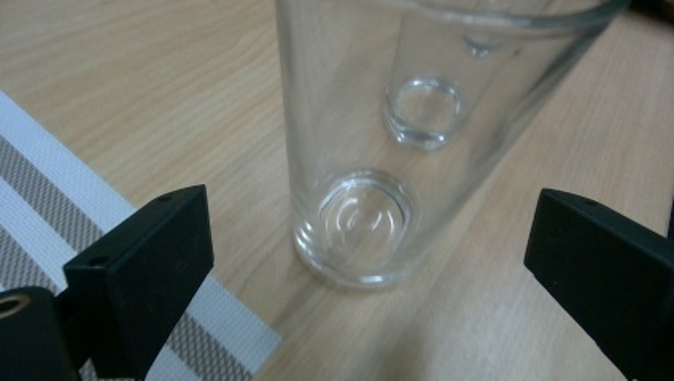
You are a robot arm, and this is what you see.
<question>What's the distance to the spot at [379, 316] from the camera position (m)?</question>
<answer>0.130 m.</answer>
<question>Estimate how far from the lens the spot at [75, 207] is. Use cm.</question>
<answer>14.2 cm.</answer>
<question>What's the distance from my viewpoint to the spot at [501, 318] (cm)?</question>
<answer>13.4 cm.</answer>
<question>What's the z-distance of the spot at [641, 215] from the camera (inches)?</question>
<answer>6.6 in.</answer>
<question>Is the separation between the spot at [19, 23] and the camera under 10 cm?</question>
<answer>No.</answer>
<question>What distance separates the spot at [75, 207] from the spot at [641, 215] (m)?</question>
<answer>0.260 m.</answer>
